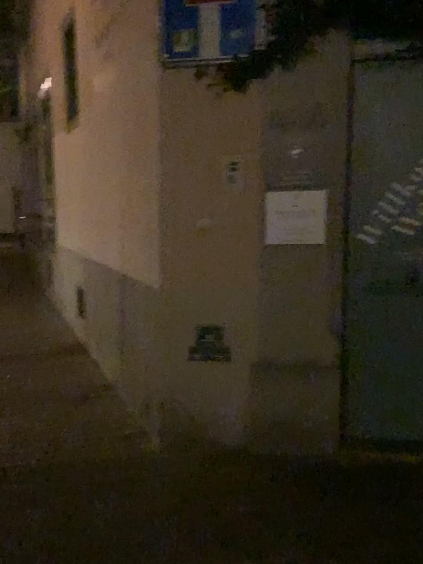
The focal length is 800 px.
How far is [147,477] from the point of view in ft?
13.1

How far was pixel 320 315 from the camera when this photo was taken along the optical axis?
4.26m

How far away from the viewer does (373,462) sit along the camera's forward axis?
414 cm

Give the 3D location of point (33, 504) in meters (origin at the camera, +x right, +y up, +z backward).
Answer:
(-0.83, -1.04, -3.68)

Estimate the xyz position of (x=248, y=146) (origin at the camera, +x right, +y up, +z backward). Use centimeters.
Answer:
(20, 73, -445)

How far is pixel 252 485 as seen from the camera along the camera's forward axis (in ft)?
12.7

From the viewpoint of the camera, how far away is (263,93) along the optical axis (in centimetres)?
428

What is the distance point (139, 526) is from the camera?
3418mm

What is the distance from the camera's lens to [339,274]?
4.24 meters

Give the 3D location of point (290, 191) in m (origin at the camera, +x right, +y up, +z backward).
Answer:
(0.40, 0.47, -4.24)

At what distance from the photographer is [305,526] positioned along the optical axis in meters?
3.40

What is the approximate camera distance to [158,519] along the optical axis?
3.50m
